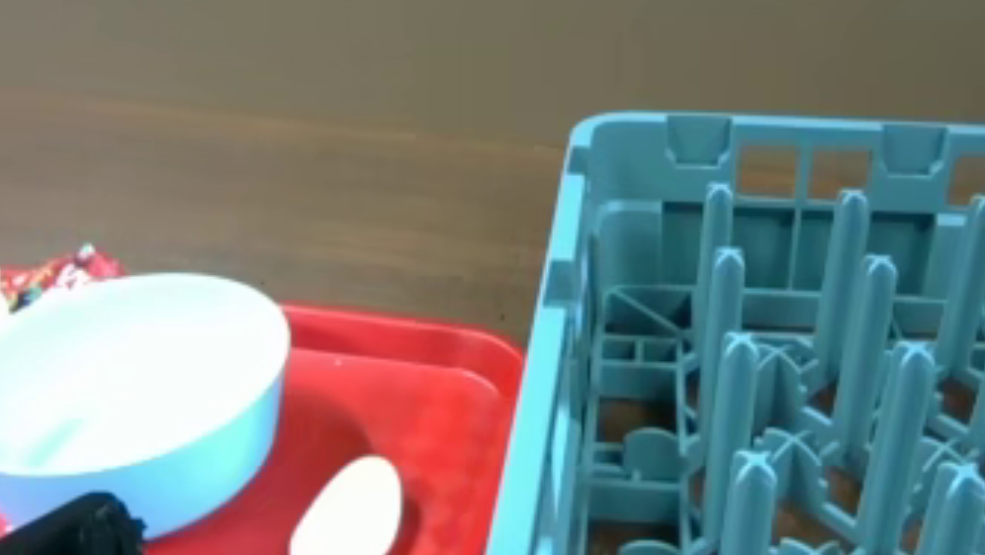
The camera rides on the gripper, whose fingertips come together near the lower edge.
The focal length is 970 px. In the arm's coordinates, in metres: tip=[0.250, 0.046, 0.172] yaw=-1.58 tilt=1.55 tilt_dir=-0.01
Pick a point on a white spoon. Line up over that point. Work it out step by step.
White spoon: at (345, 532)
Where the gripper would land: below the picture
Offset right in the picture ~ -0.083 m
Offset up in the picture ~ 0.169 m
Picture right, in the arm's axes = (cos(yaw), sin(yaw)) = (cos(-1.58), sin(-1.58)) = (-0.009, -1.000)
Picture up, in the arm's axes = (-sin(yaw), cos(yaw)) = (1.000, -0.009)
Move = offset right * picture right + offset up * picture up = -0.083 * (-0.009, -1.000) + 0.169 * (1.000, -0.009) = (0.170, 0.081) m
Target = tip + move = (0.250, 0.046) + (0.170, 0.081) = (0.420, 0.127) m
Distance to move = sqrt(0.170**2 + 0.081**2) = 0.188 m
Lined up before the move (within 0.02 m)? 0.188 >= 0.02, so no
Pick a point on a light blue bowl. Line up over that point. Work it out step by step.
Light blue bowl: at (114, 399)
Where the gripper would land: below the picture
Offset right in the picture ~ -0.192 m
Offset up in the picture ~ 0.237 m
Picture right, in the arm's axes = (cos(yaw), sin(yaw)) = (cos(-1.58), sin(-1.58)) = (-0.009, -1.000)
Picture up, in the arm's axes = (-sin(yaw), cos(yaw)) = (1.000, -0.009)
Move = offset right * picture right + offset up * picture up = -0.192 * (-0.009, -1.000) + 0.237 * (1.000, -0.009) = (0.239, 0.190) m
Target = tip + move = (0.250, 0.046) + (0.239, 0.190) = (0.489, 0.236) m
Distance to move = sqrt(0.239**2 + 0.190**2) = 0.305 m
Lined up before the move (within 0.02 m)? 0.305 >= 0.02, so no
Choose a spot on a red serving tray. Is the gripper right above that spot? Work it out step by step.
Red serving tray: at (404, 384)
Where the gripper would land: below the picture
Offset right in the picture ~ -0.080 m
Offset up in the picture ~ 0.263 m
Picture right, in the arm's axes = (cos(yaw), sin(yaw)) = (cos(-1.58), sin(-1.58)) = (-0.009, -1.000)
Picture up, in the arm's axes = (-sin(yaw), cos(yaw)) = (1.000, -0.009)
Move = offset right * picture right + offset up * picture up = -0.080 * (-0.009, -1.000) + 0.263 * (1.000, -0.009) = (0.264, 0.078) m
Target = tip + move = (0.250, 0.046) + (0.264, 0.078) = (0.514, 0.124) m
Distance to move = sqrt(0.264**2 + 0.078**2) = 0.275 m
Lined up (within 0.02 m)? 0.275 >= 0.02, so no
